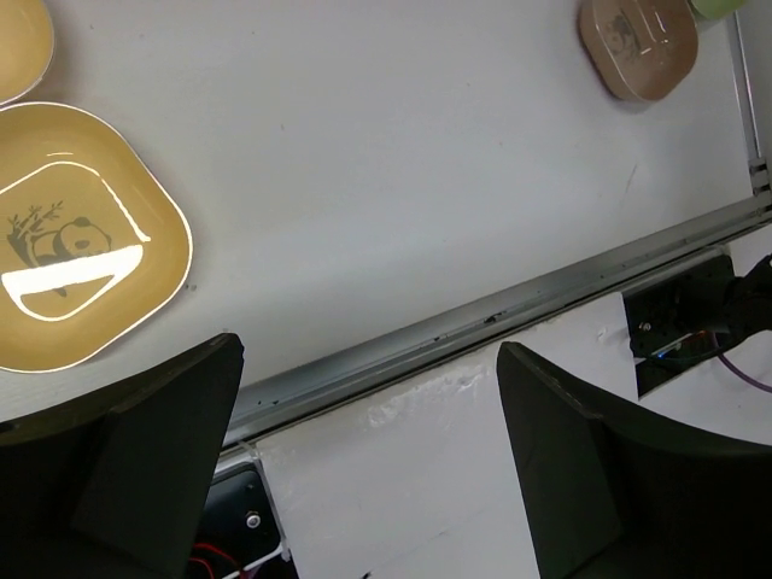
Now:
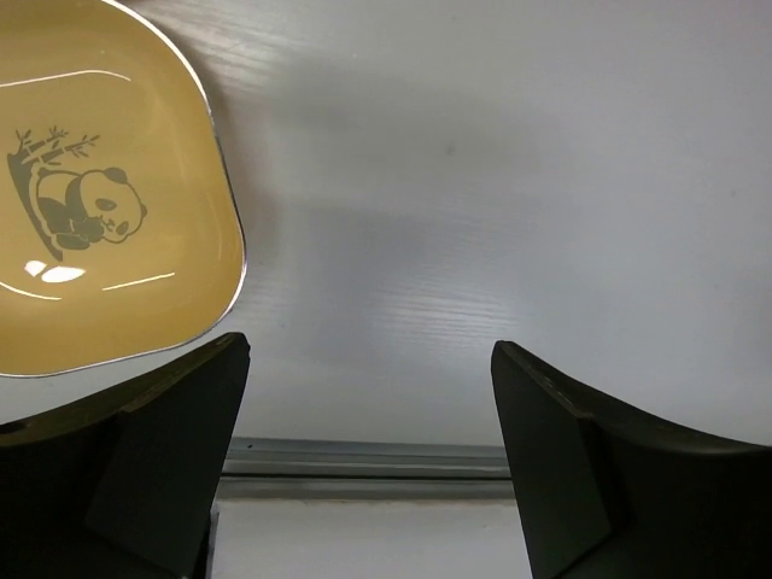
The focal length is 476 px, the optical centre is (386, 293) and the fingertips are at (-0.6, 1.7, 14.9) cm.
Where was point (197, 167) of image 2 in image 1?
[136, 190]
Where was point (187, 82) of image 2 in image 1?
[110, 135]
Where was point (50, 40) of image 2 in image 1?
[16, 147]
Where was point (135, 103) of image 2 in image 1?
[79, 169]
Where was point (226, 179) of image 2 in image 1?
[160, 185]
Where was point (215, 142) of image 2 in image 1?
[144, 166]
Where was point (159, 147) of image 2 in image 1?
[104, 192]
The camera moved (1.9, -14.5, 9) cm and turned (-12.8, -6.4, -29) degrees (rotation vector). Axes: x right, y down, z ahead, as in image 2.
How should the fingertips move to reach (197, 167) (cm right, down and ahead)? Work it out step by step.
In image 1: (136, 190)
Lens distortion: small
With the camera's turn undone = (136, 190) rotated by (12.8, 6.4, 29) degrees = (288, -23)
Disparity in y = -23 - 167 = -190 px
Pixels from centre = -23 - 293 = -316 px
Depth = (focal length * move down - pixels from centre * move ahead) / disparity = (476 * (-14.5) - (-316) * 9) / (-190) = (-6902 - (-2844)) / (-190) = -4058 / (-190) = 21.4 cm
Right of the camera ≈ -8.6 cm
Down from the camera ≈ -5.8 cm
Offset = (right, down, depth) - fingertips = (-8.6, -5.8, 21.4) - (-0.6, 1.7, 14.9) = (-8.0, -7.5, 6.5) cm
Would the fingertips close on that exact spot? no
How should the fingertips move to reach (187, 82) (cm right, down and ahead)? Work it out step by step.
In image 1: (110, 135)
Lens distortion: small
With the camera's turn undone = (110, 135) rotated by (12.8, 6.4, 29) degrees = (289, -96)
Disparity in y = -96 - 82 = -178 px
Pixels from centre = -96 - 293 = -389 px
Depth = (focal length * move down - pixels from centre * move ahead) / disparity = (476 * (-14.5) - (-389) * 9) / (-178) = (-6902 - (-3501)) / (-178) = -3401 / (-178) = 19.1 cm
Right of the camera ≈ -8.1 cm
Down from the camera ≈ -8.6 cm
Offset = (right, down, depth) - fingertips = (-8.1, -8.6, 19.1) - (-0.6, 1.7, 14.9) = (-7.5, -10.3, 4.2) cm
Would the fingertips close on that exact spot? no
